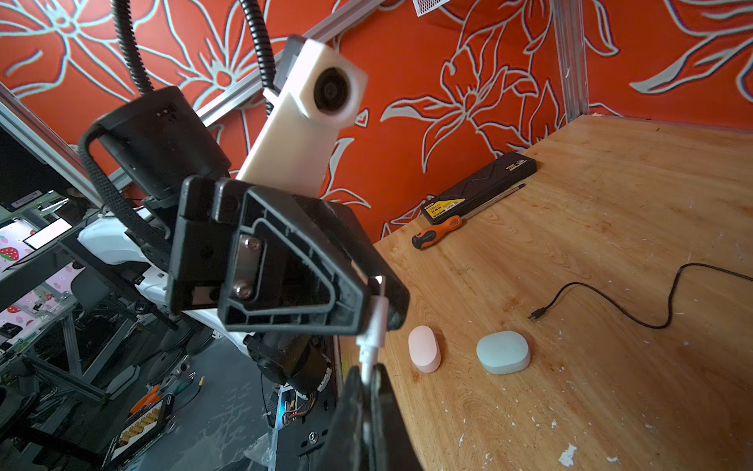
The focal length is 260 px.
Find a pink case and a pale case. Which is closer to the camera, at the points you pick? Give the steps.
Pink case: at (424, 349), depth ≈ 37.3 cm
Pale case: at (503, 352), depth ≈ 32.1 cm
Compare the depths: 32.1 < 37.3
Closer: pale case
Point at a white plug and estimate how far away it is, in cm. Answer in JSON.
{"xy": [373, 339], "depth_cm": 9.3}
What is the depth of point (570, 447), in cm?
25.3
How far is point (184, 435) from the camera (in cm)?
51.0
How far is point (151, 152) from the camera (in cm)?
16.0
